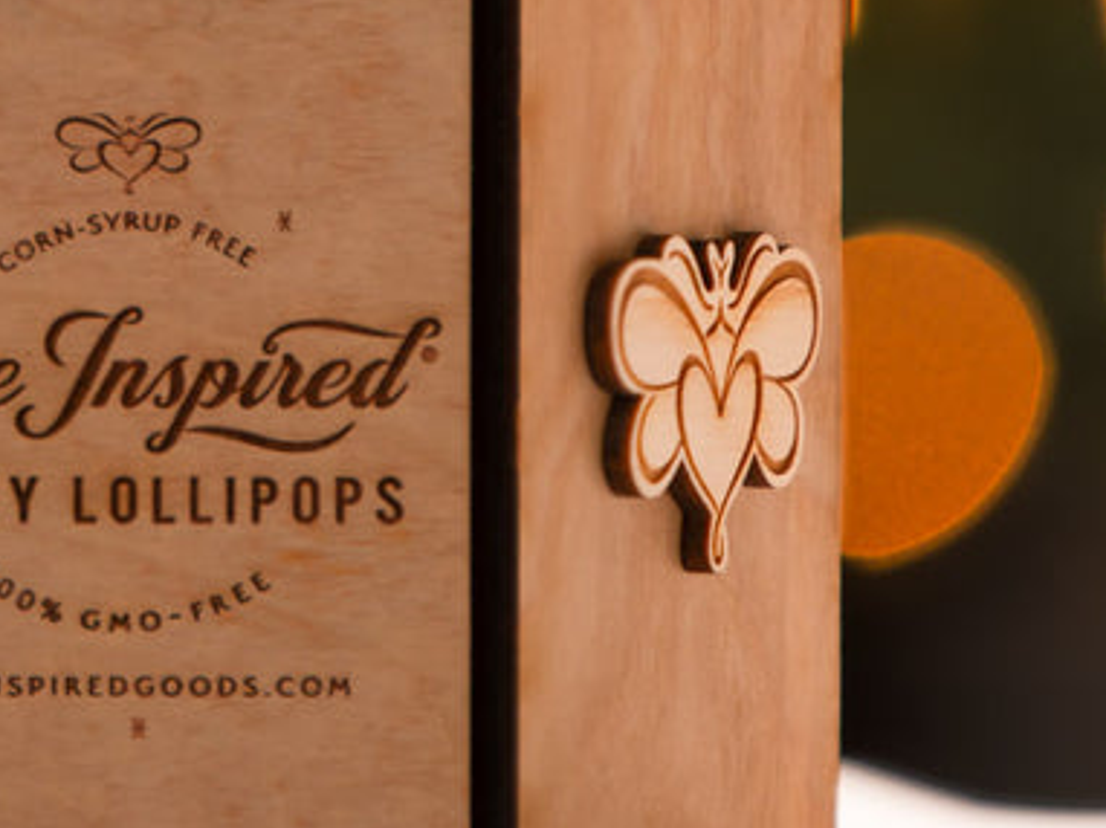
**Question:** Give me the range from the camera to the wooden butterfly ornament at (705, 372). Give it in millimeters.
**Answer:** 532

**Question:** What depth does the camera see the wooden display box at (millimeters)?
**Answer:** 517

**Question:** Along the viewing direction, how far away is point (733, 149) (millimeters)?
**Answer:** 540

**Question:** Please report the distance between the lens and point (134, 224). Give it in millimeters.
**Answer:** 516

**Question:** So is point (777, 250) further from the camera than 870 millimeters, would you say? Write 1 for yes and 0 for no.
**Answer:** 0

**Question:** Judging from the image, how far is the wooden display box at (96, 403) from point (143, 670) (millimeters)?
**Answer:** 27

